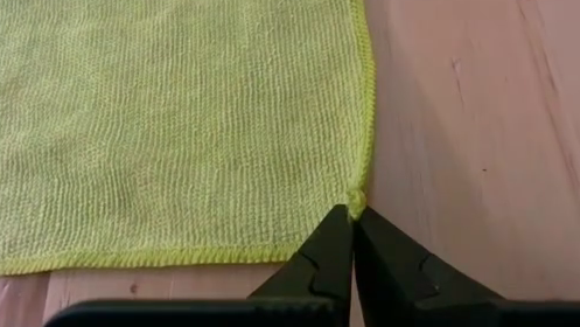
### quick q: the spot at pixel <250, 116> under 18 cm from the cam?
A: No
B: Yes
B

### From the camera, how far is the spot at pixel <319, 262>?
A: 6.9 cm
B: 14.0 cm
A

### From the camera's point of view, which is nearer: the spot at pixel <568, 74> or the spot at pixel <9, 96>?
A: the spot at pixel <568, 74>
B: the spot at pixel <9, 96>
A

